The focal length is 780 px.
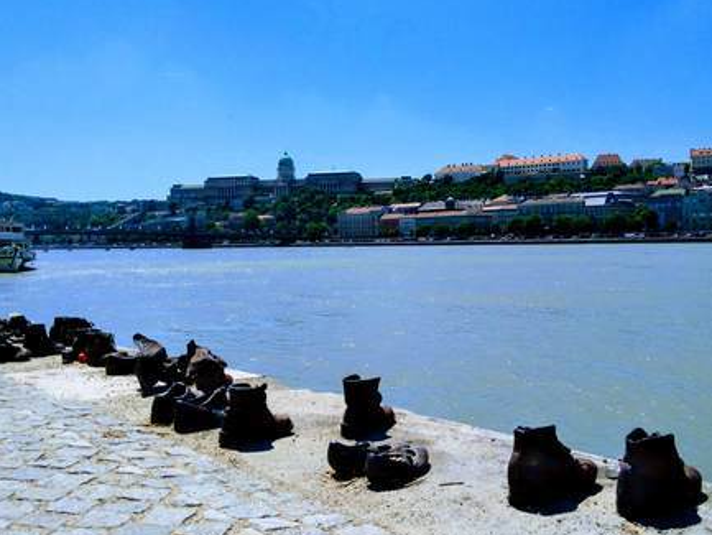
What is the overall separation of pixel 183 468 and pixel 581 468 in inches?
125

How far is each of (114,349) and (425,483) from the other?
813 cm

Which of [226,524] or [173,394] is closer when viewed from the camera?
[226,524]

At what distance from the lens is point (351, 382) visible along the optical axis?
7.73 meters

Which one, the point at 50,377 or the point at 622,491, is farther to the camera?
the point at 50,377

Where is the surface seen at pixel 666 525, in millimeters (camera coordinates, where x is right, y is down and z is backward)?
(2005, 1666, -4930)

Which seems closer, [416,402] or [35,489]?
[35,489]

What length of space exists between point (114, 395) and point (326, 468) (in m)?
4.34

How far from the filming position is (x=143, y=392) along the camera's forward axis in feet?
32.5

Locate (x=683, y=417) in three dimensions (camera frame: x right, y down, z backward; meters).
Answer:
(4.77, 2.18, -11.10)

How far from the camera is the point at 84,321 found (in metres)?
16.0

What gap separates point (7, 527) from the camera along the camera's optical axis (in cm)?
502

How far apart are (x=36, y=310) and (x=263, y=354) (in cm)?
2066

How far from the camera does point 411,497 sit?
575 centimetres

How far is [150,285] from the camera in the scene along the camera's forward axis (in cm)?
5403

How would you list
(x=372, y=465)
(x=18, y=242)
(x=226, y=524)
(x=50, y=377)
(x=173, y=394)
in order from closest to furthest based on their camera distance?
(x=226, y=524) → (x=372, y=465) → (x=173, y=394) → (x=50, y=377) → (x=18, y=242)

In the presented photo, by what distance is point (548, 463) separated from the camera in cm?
550

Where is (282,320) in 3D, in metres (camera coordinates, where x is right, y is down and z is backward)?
(-2.60, 1.86, -27.78)

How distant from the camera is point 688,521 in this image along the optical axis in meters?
5.01

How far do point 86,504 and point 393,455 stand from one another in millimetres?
2286

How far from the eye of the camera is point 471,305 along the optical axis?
31.3 m

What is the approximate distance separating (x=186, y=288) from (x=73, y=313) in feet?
47.8

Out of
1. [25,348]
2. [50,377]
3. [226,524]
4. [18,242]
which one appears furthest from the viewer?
[18,242]
